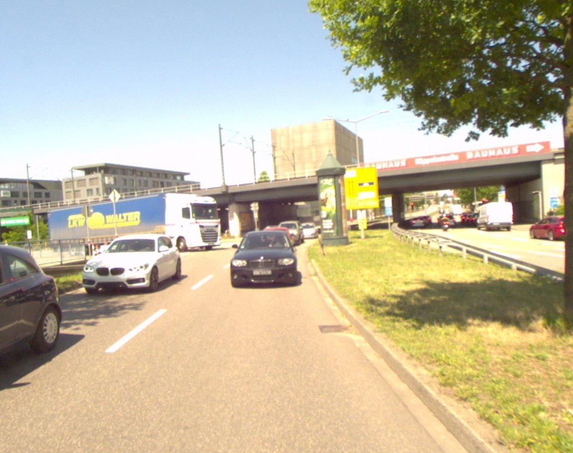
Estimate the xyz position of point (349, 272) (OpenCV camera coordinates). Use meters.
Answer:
(1.76, 1.35, 13.50)

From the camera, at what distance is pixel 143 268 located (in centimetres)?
1082

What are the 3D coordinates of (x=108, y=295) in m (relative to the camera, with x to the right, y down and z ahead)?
(-4.67, 1.78, 11.50)

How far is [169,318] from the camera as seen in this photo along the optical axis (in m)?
8.40

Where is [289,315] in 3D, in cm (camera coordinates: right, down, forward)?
(1, 167, 860)

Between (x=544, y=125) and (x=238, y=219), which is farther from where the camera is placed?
(x=238, y=219)

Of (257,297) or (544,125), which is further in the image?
(257,297)

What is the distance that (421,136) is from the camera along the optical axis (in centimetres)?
798

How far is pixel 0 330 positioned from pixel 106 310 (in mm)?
4949

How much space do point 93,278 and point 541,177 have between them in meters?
50.7

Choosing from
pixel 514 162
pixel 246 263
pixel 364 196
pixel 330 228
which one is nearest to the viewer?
pixel 246 263

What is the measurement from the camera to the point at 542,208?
152 feet

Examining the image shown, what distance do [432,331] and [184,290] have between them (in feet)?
24.7

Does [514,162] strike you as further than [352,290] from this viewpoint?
Yes

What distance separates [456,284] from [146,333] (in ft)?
24.1

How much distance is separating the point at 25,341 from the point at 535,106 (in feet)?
25.4

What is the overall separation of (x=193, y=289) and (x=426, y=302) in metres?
6.12

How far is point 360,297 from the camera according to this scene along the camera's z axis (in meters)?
9.01

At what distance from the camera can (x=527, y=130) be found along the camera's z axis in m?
6.89

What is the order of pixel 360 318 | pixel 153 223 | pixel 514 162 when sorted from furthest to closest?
pixel 514 162, pixel 153 223, pixel 360 318

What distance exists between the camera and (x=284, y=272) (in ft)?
37.9

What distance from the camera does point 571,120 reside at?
5708 millimetres

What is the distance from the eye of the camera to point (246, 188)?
59.2 meters
